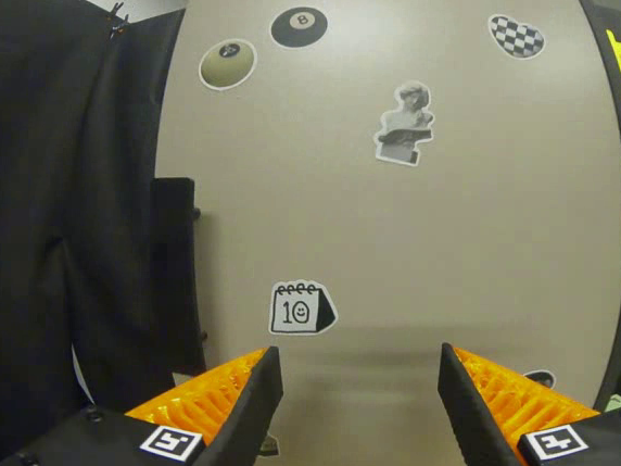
What's the camera depth reading for the spot at (544, 85)?
1: 10.5cm
2: 17.7cm
2
Based on this photo, what's the distance between the spot at (287, 30) and the spot at (360, 350)?
1: 25.6cm
2: 15.3cm
1
What's the depth of the spot at (550, 145) in this frame?
1: 11.8cm
2: 27.3cm
3: 18.0cm
3
What's nearer the camera in this picture, the spot at (613, 227) or the spot at (287, 30)?
1: the spot at (613, 227)
2: the spot at (287, 30)
1
Depth ordering question: the spot at (185, 391) in front of the spot at (385, 309) relative to the camera?
1: No
2: Yes
2
Taking depth into account, what's the distance between the spot at (613, 227) and the spot at (385, 309)?
1: 17.3cm
2: 4.4cm
3: 7.0cm
4: 11.0cm
1
Is distance camera to the spot at (360, 350) smaller than 11cm?
1: Yes
2: No
2
distance from the spot at (544, 85) to the spot at (185, 391)?
1: 43.5cm
2: 18.2cm
3: 28.1cm
4: 67.4cm
3
